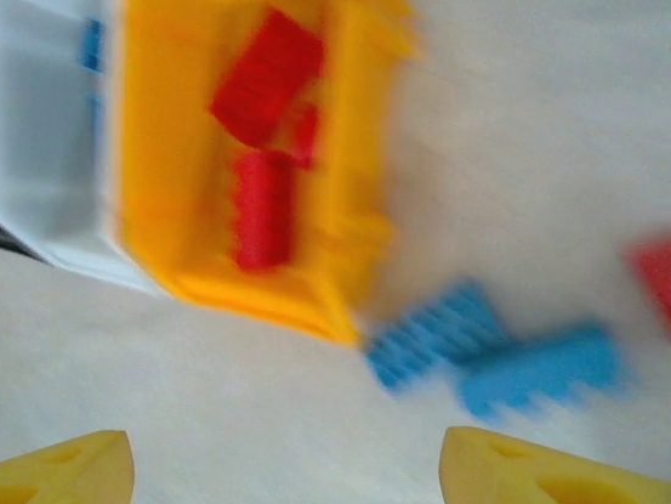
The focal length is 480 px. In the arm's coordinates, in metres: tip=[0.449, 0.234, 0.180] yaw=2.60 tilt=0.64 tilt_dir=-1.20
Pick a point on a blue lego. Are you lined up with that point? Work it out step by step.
Blue lego: at (580, 354)
Where the gripper would land, going straight down: (445, 324)
Offset right in the picture ≈ 0.053 m
Offset up in the picture ≈ -0.004 m
Picture right, in the arm's axes = (cos(yaw), sin(yaw)) = (cos(2.60), sin(2.60)) = (-0.857, 0.516)
Picture up, in the arm's axes = (-sin(yaw), cos(yaw)) = (-0.516, -0.857)
Move = offset right × picture right + offset up × picture up = 0.053 × (-0.857, 0.516) + (-0.004) × (-0.516, -0.857) = (-0.043, 0.031) m
Goal = tip + move = (0.449, 0.234) + (-0.043, 0.031) = (0.406, 0.265) m
Distance to move = √((-0.043)² + 0.031²) = 0.053 m
Lined up (within 0.02 m)? 0.053 ≥ 0.02, so no
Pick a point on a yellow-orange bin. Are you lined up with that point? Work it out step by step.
Yellow-orange bin: at (189, 28)
Where the gripper would land, going straight down: (445, 324)
Offset right in the picture ≈ -0.122 m
Offset up in the picture ≈ 0.149 m
Picture right, in the arm's axes = (cos(yaw), sin(yaw)) = (cos(2.60), sin(2.60)) = (-0.857, 0.516)
Picture up, in the arm's axes = (-sin(yaw), cos(yaw)) = (-0.516, -0.857)
Move = offset right × picture right + offset up × picture up = -0.122 × (-0.857, 0.516) + 0.149 × (-0.516, -0.857) = (0.028, -0.191) m
Goal = tip + move = (0.449, 0.234) + (0.028, -0.191) = (0.477, 0.043) m
Distance to move = √(0.028² + (-0.191)²) = 0.193 m
Lined up (within 0.02 m)? 0.193 ≥ 0.02, so no
